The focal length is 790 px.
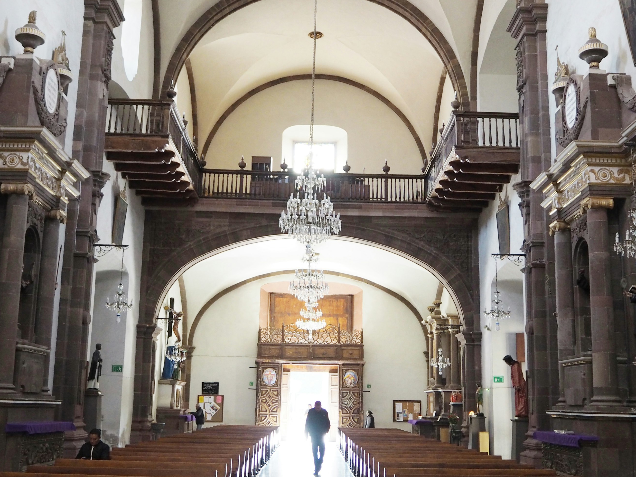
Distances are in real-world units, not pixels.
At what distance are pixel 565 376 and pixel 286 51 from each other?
15.4m

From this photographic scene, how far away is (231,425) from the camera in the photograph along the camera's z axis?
26.9 metres

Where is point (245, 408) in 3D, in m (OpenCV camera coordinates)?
(-2.77, 6.48, 29.93)

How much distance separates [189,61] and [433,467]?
17072mm

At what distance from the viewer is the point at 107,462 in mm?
8671

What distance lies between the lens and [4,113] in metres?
10.5

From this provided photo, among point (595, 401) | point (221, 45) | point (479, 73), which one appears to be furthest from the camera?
point (221, 45)

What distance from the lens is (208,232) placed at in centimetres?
2017

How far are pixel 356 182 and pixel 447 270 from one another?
3.59 meters

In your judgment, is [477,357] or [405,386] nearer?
[477,357]

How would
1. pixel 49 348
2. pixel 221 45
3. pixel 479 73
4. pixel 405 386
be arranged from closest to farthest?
pixel 49 348
pixel 479 73
pixel 221 45
pixel 405 386

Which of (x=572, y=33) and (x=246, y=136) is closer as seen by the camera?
(x=572, y=33)

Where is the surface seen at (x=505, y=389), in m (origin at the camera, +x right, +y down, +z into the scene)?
(4.35, 3.52, 18.27)

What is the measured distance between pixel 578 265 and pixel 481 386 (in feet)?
27.9

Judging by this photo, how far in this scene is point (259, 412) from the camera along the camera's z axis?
2956 centimetres

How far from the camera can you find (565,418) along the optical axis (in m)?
10.9

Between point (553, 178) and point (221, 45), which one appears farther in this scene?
point (221, 45)

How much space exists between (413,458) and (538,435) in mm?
1943

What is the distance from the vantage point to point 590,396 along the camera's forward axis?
10544mm

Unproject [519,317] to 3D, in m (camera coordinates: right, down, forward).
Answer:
(4.87, 1.91, 19.10)

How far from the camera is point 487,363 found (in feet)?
61.8

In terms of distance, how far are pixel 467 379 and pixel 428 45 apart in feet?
29.7

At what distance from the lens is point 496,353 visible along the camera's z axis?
60.5 ft
